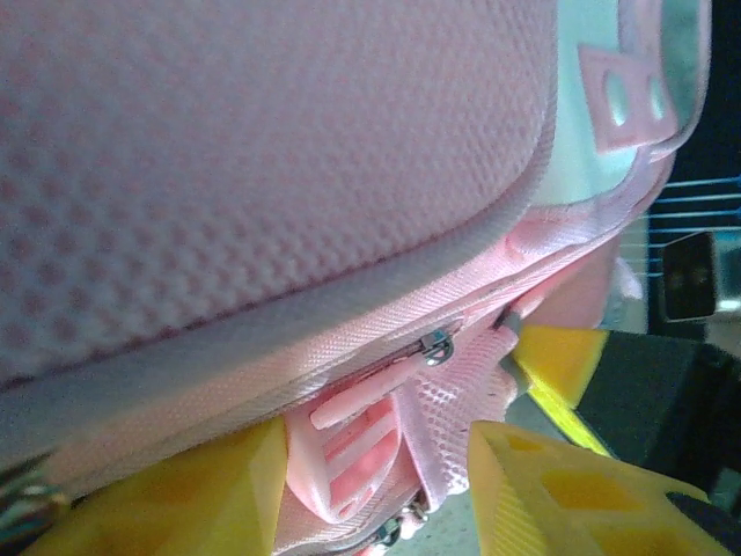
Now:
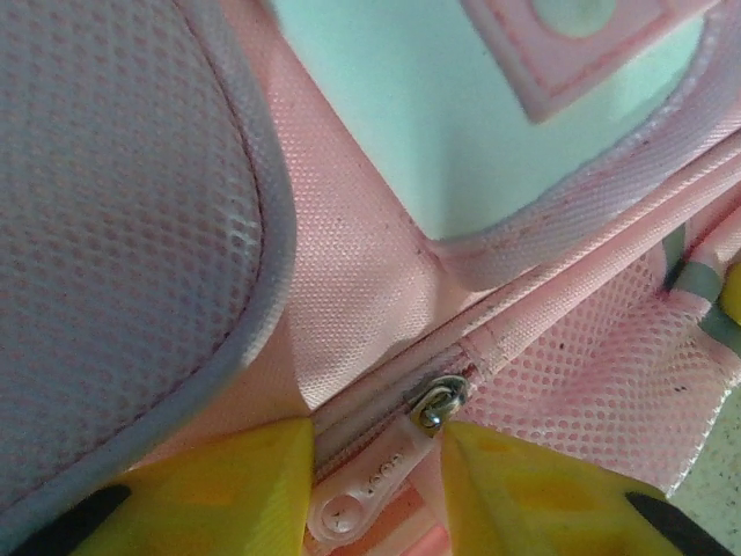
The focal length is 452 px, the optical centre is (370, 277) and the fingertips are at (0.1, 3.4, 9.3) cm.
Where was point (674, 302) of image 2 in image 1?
[502, 333]
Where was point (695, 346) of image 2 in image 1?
[496, 371]
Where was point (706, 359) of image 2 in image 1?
[501, 381]
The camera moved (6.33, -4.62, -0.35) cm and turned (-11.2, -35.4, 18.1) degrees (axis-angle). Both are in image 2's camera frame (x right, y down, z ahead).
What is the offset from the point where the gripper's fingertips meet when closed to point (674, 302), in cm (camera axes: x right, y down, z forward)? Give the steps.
Same point in image 1: (502, 333)
Lens distortion: small
With the camera's turn undone = (502, 333) rotated by (11.2, 35.4, -18.1) degrees = (942, 118)
Disparity in x = 942 - 674 = 268 px
Pixels from centre = 942 - 370 = 572 px
Depth = (focal length * move right - pixels from centre * move ahead) / disparity = (452 * 6.33 - 572 * (-0.35)) / 268 = (2861.16 - (-200.2)) / 268 = 3061.36 / 268 = 11.4 cm
Right of the camera = (x - centre x) * depth / focal length = (674 - 370) * 11.4 / 452 = 7.7 cm
Down from the camera = (y - centre y) * depth / focal length = (302 - 277) * 11.4 / 452 = 0.6 cm
Offset = (right, down, depth) - fingertips = (7.7, 0.6, 11.4) - (0.1, 3.4, 9.3) = (7.6, -2.8, 2.1) cm
Between the fingers? no
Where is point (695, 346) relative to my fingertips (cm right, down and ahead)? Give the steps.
Same point in image 1: (496, 371)
Lens distortion: small
With the camera's turn undone = (496, 371) rotated by (11.2, 35.4, -18.1) degrees = (941, 178)
Disparity in x = 941 - 695 = 246 px
Pixels from centre = 941 - 370 = 571 px
Depth = (focal length * move right - pixels from centre * move ahead) / disparity = (452 * 6.33 - 571 * (-0.35)) / 246 = (2861.16 - (-199.85)) / 246 = 3061.01 / 246 = 12.4 cm
Right of the camera = (x - centre x) * depth / focal length = (695 - 370) * 12.4 / 452 = 8.9 cm
Down from the camera = (y - centre y) * depth / focal length = (346 - 277) * 12.4 / 452 = 1.9 cm
Offset = (right, down, depth) - fingertips = (8.9, 1.9, 12.4) - (0.1, 3.4, 9.3) = (8.8, -1.5, 3.1) cm
Between the fingers? no
